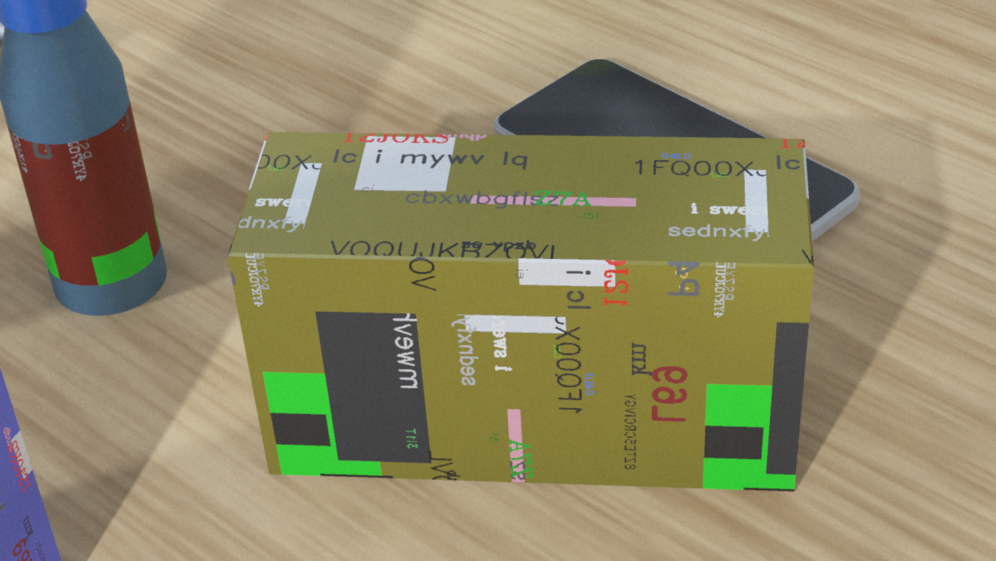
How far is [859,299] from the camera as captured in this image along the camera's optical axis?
0.65 m

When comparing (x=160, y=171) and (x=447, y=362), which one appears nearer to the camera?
(x=447, y=362)

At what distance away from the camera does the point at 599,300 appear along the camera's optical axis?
0.53m

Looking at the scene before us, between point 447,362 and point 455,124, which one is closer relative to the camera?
point 447,362

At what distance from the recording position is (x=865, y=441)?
592 mm

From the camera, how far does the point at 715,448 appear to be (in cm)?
56.5

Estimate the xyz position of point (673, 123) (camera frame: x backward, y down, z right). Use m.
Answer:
(-0.723, -0.065, 0.072)

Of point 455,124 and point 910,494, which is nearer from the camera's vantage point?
point 910,494

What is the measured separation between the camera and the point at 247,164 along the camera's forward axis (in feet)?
2.39

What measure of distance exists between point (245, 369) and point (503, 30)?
239mm

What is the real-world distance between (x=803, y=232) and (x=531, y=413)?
0.346 ft

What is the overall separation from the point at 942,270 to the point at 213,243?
0.28 m

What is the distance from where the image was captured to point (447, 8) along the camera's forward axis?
81.6cm

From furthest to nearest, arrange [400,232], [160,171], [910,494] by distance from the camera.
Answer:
[160,171], [910,494], [400,232]

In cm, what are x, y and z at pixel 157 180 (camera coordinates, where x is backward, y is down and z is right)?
(-72.4, -4.1, -14.1)

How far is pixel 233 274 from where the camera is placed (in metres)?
0.54

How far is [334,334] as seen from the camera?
21.57 inches

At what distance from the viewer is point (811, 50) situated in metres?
0.78

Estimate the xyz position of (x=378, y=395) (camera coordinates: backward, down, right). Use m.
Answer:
(-0.563, 0.037, -0.038)

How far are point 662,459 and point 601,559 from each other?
3.9 cm

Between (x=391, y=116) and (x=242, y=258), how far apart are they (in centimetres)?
23.2

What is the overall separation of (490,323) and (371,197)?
5.5cm

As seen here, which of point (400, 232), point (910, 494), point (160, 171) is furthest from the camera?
point (160, 171)
